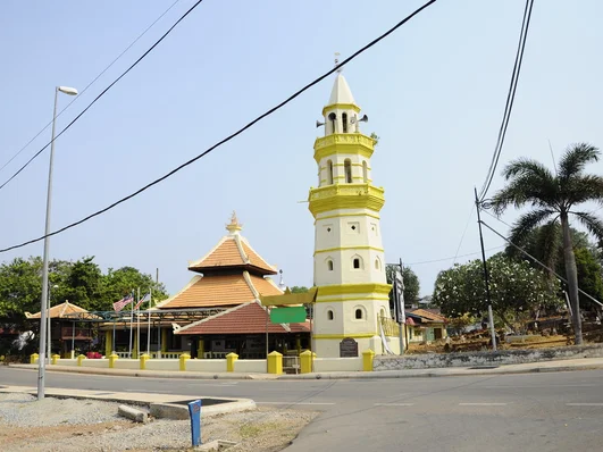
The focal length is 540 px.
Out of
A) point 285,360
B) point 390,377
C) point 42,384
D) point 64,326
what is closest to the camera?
point 42,384

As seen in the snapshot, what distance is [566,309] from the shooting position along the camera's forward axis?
57.7m

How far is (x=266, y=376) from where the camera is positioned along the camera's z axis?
79.8 feet

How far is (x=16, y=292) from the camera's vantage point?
151ft

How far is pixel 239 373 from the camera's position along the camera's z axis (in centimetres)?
2647

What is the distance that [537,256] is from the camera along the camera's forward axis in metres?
25.1

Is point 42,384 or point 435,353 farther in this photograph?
point 435,353

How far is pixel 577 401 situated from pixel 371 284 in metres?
17.5

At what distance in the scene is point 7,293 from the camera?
4570 centimetres

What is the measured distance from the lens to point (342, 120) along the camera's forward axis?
102ft

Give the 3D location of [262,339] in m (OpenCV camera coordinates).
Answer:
(-2.35, 6.87, 32.65)

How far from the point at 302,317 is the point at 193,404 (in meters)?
18.3

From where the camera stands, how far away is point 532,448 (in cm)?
717

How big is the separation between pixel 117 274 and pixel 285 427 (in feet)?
202

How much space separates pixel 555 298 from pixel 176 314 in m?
33.7

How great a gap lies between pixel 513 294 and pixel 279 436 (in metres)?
39.0

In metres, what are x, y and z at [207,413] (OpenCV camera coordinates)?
(-2.08, 4.15, 11.85)

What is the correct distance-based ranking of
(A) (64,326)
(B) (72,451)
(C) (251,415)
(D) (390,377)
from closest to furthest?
(B) (72,451)
(C) (251,415)
(D) (390,377)
(A) (64,326)

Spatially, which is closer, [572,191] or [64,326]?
[572,191]

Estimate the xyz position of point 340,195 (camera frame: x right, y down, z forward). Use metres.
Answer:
(2.09, -1.63, 29.02)

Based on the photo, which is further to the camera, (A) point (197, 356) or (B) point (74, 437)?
(A) point (197, 356)

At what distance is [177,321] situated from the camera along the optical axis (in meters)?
36.1

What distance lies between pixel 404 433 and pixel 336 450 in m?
1.37
